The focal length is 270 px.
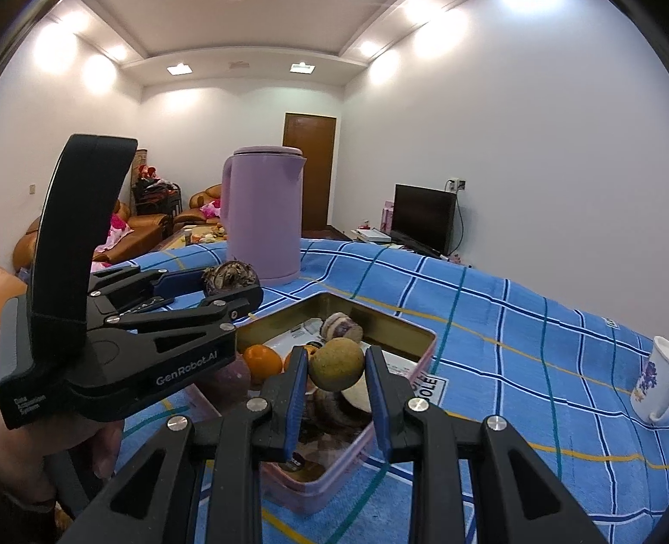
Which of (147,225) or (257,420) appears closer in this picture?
(257,420)

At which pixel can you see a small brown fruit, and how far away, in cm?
(336, 364), 11.1 cm

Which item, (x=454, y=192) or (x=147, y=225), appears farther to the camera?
(x=147, y=225)

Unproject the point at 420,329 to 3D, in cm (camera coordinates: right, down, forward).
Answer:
(8.8, 5.8, 25.5)

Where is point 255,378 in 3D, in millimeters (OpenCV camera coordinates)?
(-67, 90, 204)

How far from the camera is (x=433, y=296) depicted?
1.274 feet

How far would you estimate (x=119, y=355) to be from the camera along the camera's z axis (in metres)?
0.073

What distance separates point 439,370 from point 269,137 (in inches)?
175.91

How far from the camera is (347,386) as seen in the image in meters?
0.112

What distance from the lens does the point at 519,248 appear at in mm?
1259

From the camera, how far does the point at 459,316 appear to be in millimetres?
352

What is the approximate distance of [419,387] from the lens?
0.238 m

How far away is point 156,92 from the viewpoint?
296.8 centimetres

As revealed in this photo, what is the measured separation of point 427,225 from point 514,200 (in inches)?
29.06

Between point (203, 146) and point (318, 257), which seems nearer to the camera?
point (318, 257)

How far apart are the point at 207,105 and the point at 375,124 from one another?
109.94 inches

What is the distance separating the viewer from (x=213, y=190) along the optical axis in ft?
11.350

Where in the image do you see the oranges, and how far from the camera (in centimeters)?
[262, 362], 21.0 centimeters

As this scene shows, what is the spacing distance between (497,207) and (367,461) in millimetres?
1687
